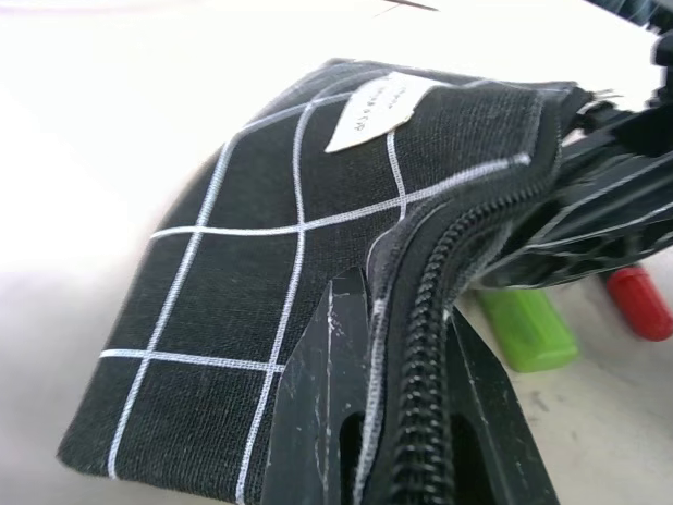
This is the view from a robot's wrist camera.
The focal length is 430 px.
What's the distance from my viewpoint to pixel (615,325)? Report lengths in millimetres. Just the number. 193
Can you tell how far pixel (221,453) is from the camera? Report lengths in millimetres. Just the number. 95
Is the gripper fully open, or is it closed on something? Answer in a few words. Closed on the fabric
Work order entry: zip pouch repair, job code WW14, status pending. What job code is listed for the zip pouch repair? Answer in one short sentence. The job code is WW14.
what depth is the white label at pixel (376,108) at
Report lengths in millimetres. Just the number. 124
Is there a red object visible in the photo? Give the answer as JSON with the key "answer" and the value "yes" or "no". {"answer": "yes"}
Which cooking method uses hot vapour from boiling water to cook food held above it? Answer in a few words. Steaming
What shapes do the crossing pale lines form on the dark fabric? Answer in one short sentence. The lines form four-sided, box-like checks.
